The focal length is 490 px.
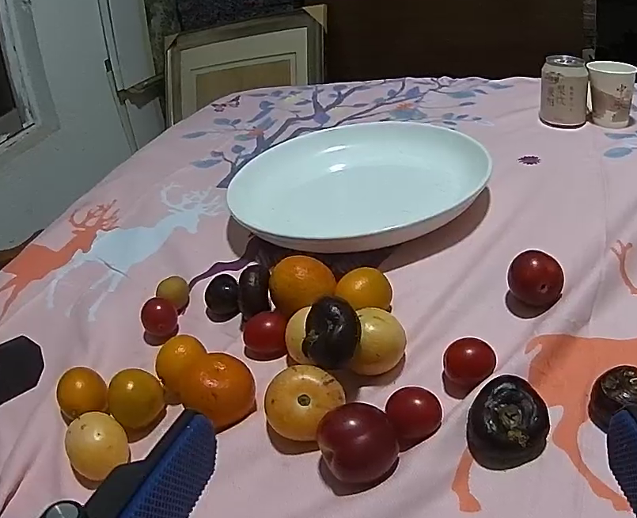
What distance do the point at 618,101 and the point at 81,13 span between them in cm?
162.1

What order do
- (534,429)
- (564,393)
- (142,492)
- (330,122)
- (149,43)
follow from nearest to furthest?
(142,492), (534,429), (564,393), (330,122), (149,43)

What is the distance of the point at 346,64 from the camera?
60.68 inches

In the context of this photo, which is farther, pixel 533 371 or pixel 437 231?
pixel 437 231

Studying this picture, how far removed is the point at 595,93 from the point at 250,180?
1.505 ft

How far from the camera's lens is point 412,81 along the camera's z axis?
31.14 inches

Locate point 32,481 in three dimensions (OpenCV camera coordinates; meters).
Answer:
(-0.194, 0.137, 0.254)

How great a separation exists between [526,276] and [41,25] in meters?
1.62

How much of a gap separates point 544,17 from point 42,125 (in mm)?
1636

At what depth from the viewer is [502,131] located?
1.919 feet

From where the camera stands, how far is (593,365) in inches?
10.22

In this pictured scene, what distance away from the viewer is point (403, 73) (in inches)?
58.58

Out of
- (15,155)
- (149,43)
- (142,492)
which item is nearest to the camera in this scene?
(142,492)

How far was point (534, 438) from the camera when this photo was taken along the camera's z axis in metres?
0.22

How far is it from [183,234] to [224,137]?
286mm

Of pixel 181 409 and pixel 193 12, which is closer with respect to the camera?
pixel 181 409

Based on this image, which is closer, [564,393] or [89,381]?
[564,393]

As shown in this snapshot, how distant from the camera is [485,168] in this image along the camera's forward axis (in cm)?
43.0

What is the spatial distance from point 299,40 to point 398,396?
4.922 ft

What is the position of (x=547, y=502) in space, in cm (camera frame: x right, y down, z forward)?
(10.6, 11.9, 19.5)

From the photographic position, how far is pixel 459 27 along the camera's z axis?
4.450ft

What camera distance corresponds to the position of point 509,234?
0.39 m

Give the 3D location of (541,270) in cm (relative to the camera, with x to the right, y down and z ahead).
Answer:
(14.7, 0.7, 29.8)
